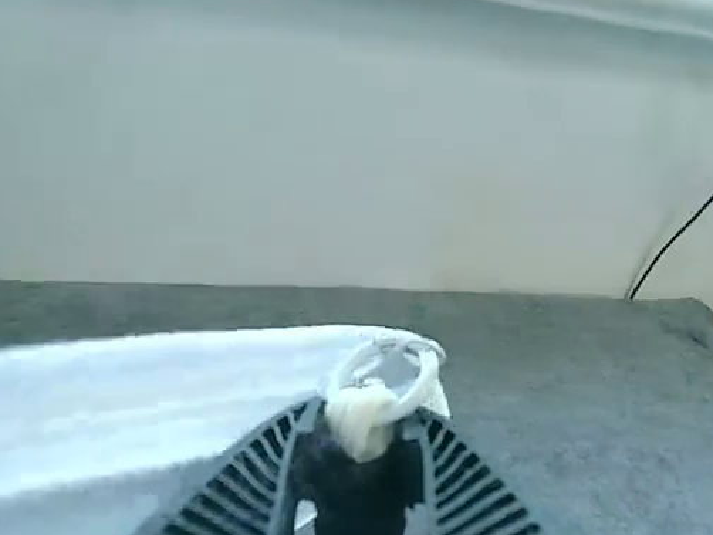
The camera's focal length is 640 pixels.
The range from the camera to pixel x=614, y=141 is 52 cm.
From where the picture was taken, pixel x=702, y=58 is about 49 cm away.
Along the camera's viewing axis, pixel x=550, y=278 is 57 cm out.
